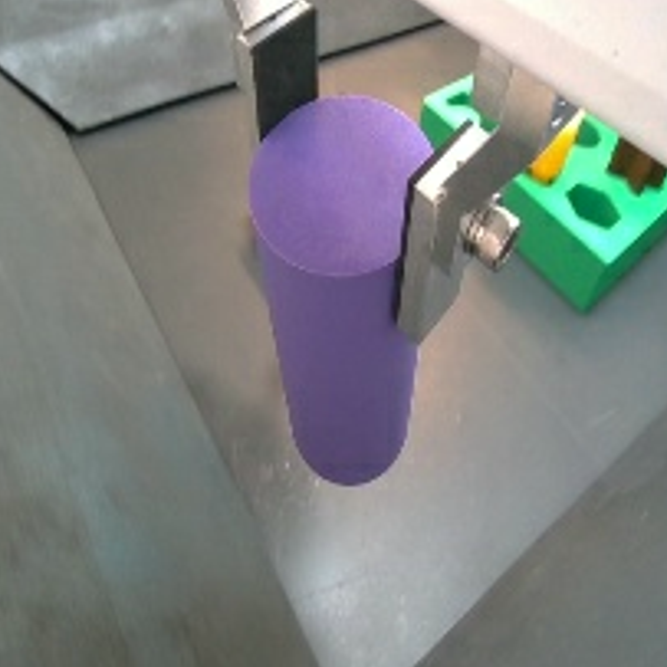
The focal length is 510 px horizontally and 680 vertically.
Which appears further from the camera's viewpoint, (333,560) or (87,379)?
(333,560)

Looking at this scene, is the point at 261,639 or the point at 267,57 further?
the point at 261,639

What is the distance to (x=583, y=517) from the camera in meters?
0.353

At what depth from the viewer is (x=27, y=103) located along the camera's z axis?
50.1 centimetres

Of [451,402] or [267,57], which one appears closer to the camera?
[267,57]

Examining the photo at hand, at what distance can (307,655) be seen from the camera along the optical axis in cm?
29.4

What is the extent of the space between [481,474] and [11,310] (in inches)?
12.76

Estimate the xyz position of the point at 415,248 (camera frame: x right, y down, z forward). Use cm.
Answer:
(1.8, -1.4, 11.2)

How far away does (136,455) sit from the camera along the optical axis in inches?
11.55

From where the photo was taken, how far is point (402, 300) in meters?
0.126

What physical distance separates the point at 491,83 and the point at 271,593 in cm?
26.2

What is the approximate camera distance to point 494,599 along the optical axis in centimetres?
32.2

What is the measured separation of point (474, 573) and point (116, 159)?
45.1 cm

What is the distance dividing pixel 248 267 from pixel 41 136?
0.720 ft

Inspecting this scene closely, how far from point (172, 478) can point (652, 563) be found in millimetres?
280

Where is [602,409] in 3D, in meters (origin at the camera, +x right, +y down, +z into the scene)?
(0.225, 0.047, 0.429)

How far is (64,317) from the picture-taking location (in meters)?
0.326

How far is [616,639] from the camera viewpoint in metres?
0.260

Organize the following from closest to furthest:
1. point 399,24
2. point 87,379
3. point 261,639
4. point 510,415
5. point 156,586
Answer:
point 156,586, point 261,639, point 87,379, point 510,415, point 399,24

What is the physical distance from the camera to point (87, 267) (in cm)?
38.6

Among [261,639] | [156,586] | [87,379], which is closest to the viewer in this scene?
[156,586]

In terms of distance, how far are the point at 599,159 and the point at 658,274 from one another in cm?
10.7

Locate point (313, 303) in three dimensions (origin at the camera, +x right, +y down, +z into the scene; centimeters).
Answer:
(-0.5, -0.5, 12.6)
